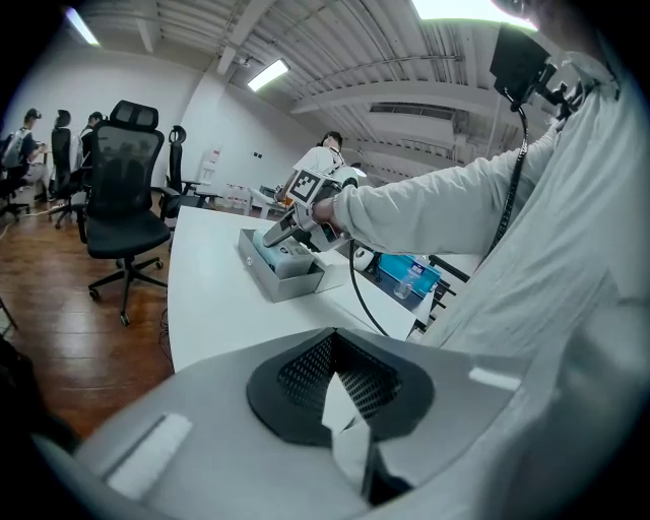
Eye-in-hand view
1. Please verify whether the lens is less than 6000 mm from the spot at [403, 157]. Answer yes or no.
yes
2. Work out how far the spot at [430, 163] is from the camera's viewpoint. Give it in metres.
2.811
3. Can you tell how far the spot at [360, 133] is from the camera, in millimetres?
3498
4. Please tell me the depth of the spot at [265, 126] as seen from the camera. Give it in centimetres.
311.3
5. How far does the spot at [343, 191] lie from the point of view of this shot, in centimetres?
25.5
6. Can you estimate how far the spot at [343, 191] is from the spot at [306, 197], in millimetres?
68
